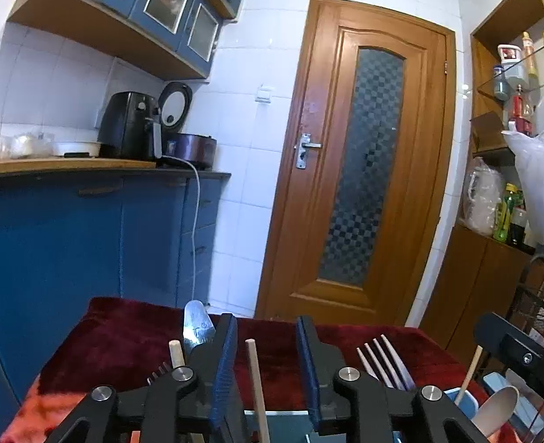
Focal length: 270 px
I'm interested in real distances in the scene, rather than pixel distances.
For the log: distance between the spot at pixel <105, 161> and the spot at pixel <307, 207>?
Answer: About 0.97 m
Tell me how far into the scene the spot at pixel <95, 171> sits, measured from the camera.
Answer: About 0.56 m
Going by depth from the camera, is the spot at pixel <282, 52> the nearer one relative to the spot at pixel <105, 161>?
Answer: No
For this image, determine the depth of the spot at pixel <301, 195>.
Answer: About 1.35 m
